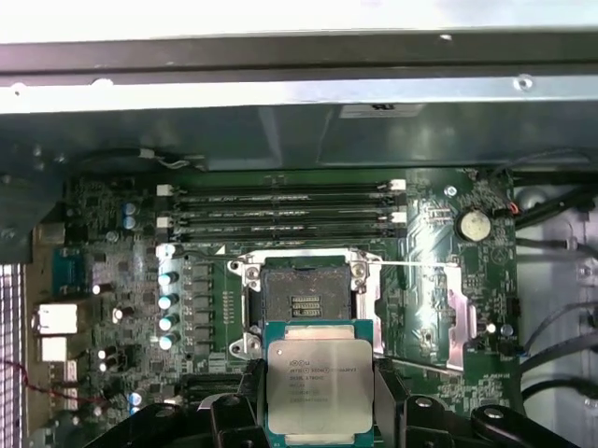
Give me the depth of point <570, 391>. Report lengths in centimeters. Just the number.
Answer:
26.1
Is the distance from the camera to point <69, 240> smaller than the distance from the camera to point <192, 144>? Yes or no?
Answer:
No.
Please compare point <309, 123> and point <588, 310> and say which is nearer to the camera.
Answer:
point <309, 123>
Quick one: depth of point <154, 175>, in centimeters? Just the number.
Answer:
25.0
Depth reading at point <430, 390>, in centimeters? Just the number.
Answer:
24.8
